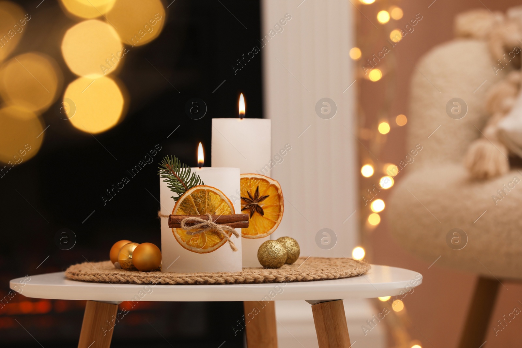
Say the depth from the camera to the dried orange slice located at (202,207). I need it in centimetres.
It's roughly 67 centimetres from the lens.
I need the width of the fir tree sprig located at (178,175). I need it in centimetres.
My estimate is 3 centimetres.
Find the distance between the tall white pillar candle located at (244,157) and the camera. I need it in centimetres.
The tall white pillar candle located at (244,157) sits about 76 centimetres away.
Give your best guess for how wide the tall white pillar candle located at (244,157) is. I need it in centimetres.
6 centimetres
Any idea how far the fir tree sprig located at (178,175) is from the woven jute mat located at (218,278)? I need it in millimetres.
About 121 millimetres.
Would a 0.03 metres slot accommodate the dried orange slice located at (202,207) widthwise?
no
